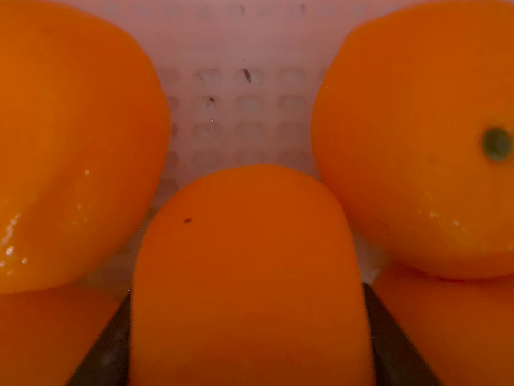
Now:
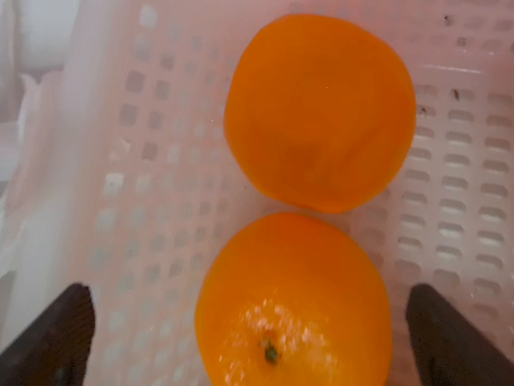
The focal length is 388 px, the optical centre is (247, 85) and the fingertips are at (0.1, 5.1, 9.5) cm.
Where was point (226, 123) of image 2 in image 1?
out of view
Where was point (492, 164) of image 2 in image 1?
[289, 155]
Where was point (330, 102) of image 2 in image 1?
out of view
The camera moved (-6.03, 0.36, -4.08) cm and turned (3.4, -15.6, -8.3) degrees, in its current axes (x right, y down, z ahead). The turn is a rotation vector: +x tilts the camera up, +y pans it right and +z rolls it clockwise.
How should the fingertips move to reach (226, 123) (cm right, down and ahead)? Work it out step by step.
Match in image 1: out of view, so can't triangulate
Estimated depth ≈ 15.7 cm
Right of the camera = (x - centre x) * depth / focal length = (226 - 247) * 15.7 / 388 = -0.8 cm
Down from the camera = (y - centre y) * depth / focal length = (123 - 85) * 15.7 / 388 = 1.5 cm
Offset = (right, down, depth) - fingertips = (-0.8, 1.5, 15.7) - (0.1, 5.1, 9.5) = (-0.9, -3.6, 6.2) cm
If I closed now, would that point be between the fingertips? no
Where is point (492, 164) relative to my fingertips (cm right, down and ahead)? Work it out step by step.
Match in image 1: (289, 155)
Lens distortion: small
With the camera's turn undone = (289, 155) rotated by (-3.4, 15.6, 8.3) degrees = (389, 199)
Parallax in x = 389 - 492 = -103 px
Pixels from centre = 389 - 247 = 142 px
Depth = (focal length * move right - pixels from centre * move ahead) / parallax = (388 * (-6.03) - 142 * (-4.08)) / (-103) = (-2339.64 - (-579.36)) / (-103) = -1760.28 / (-103) = 17.1 cm
Right of the camera ≈ 10.9 cm
Down from the camera ≈ 3.3 cm
Offset = (right, down, depth) - fingertips = (10.9, 3.3, 17.1) - (0.1, 5.1, 9.5) = (10.8, -1.8, 7.6) cm
If I closed now, would that point be between the fingertips? no
